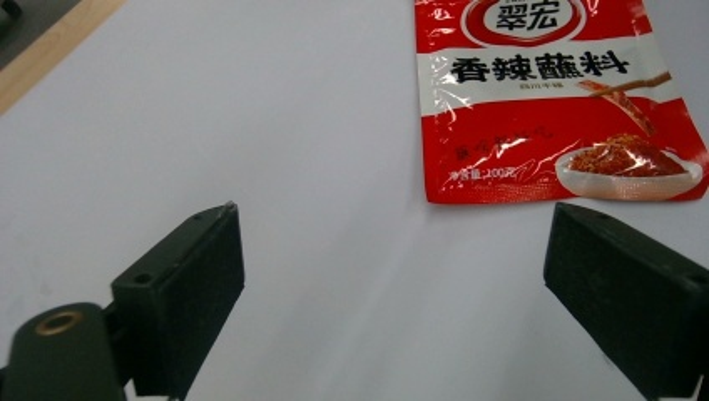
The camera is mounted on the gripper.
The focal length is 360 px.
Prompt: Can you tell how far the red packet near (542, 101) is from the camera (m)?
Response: 0.219 m

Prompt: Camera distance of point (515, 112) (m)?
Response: 0.218 m

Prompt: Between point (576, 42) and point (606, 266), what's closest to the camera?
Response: Point (606, 266)

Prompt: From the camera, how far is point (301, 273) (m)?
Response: 0.217 m

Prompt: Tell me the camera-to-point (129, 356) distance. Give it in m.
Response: 0.063 m

